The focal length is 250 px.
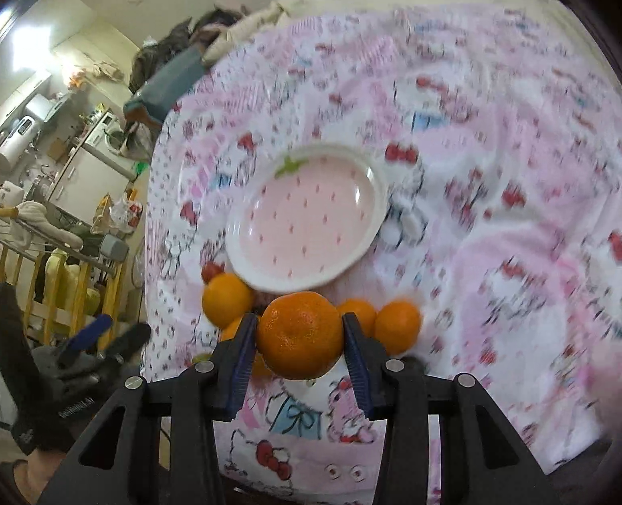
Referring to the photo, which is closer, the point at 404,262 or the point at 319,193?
the point at 404,262

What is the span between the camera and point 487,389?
0.135 metres

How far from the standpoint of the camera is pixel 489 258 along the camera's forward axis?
0.183m

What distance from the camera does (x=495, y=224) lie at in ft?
0.635

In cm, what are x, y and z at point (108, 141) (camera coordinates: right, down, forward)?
(-212.4, -120.1, 176.6)

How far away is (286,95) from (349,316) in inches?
18.14

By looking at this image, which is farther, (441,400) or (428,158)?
(428,158)

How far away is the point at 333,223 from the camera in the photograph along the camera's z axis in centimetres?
27.6

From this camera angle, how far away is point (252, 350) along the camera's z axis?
0.330 feet

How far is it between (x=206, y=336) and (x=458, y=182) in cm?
33.5

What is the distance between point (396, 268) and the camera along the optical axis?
8.63 inches

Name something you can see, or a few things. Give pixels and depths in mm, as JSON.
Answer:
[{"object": "bed", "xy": [489, 171], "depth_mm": 203}, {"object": "pink plate", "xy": [245, 247], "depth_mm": 298}]

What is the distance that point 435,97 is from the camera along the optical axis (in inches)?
10.43

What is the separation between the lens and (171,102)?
0.467m

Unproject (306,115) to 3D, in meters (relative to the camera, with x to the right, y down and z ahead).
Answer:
(-0.005, -0.219, 0.355)

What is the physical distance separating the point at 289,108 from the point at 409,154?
0.769ft

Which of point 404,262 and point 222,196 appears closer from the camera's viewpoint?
point 404,262

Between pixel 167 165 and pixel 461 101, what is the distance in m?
0.570
